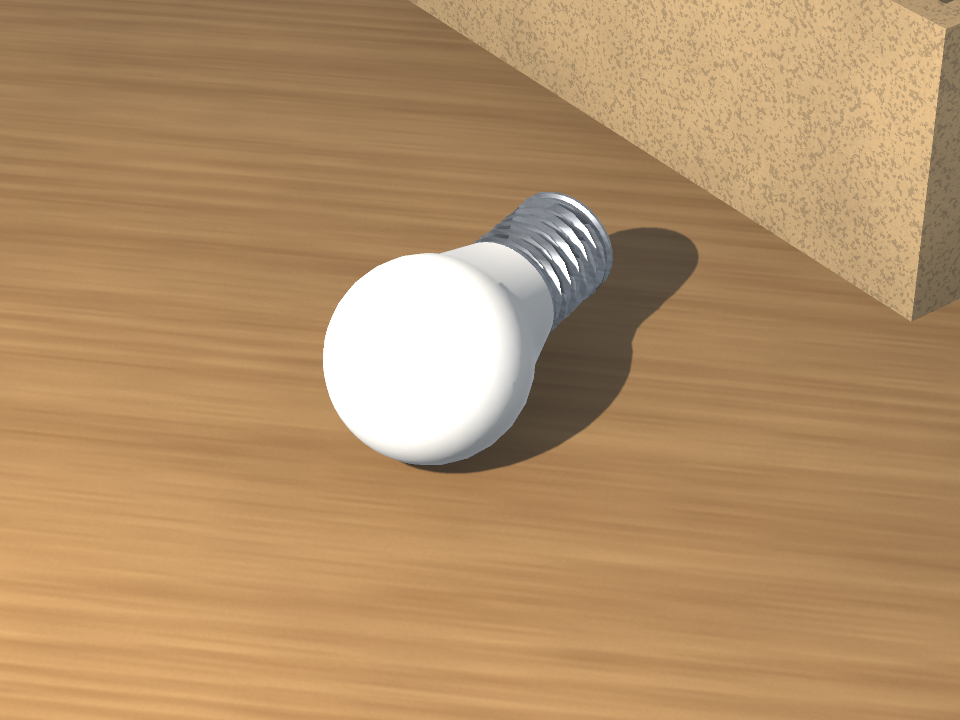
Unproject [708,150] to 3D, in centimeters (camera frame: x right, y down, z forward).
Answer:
(5.6, -5.1, 61.1)

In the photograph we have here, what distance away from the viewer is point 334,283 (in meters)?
0.58

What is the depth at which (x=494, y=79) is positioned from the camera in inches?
26.10

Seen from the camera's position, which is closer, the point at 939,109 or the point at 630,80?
the point at 939,109

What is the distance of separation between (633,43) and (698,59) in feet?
0.08

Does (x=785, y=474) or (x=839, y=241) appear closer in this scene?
(x=785, y=474)

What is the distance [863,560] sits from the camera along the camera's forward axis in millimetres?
503

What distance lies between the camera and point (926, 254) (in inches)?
22.14

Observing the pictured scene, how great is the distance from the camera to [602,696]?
1.547 feet

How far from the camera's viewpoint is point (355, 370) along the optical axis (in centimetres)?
50.6

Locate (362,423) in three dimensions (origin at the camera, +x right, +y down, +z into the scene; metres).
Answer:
(-0.024, 0.013, 0.510)

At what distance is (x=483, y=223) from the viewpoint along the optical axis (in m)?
0.61

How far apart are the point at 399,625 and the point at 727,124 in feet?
0.57

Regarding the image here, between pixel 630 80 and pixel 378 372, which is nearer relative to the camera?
pixel 378 372

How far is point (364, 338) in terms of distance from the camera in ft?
1.66

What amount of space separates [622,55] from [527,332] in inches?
5.24

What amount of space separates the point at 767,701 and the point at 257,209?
204 millimetres

